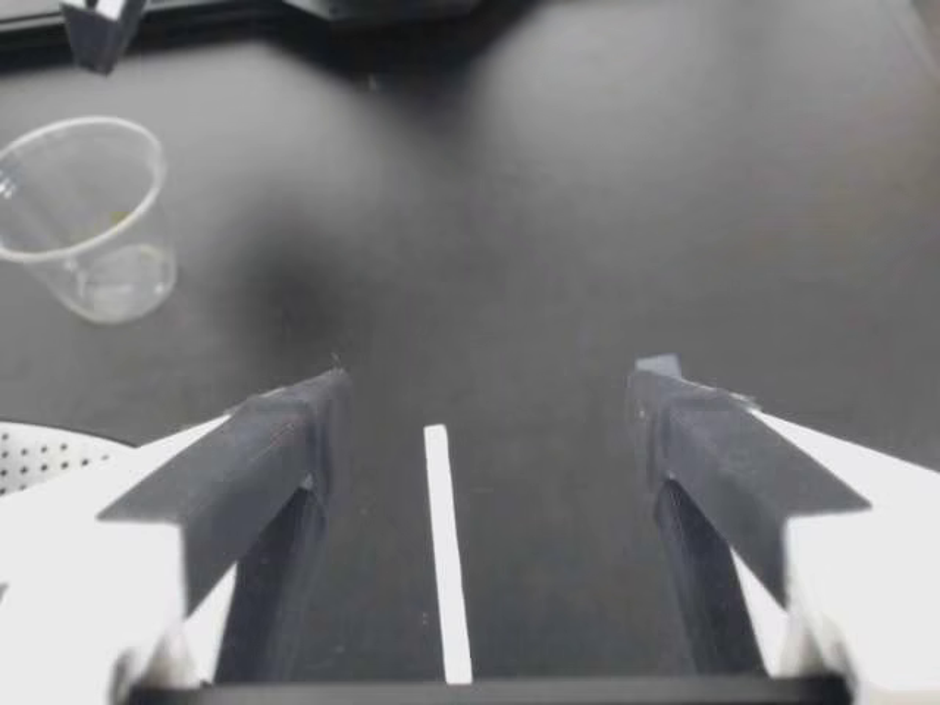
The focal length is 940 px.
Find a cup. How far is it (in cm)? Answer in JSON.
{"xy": [82, 219], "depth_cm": 47.6}
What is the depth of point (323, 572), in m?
0.38
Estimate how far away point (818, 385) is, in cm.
41.3
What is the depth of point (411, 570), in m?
0.38
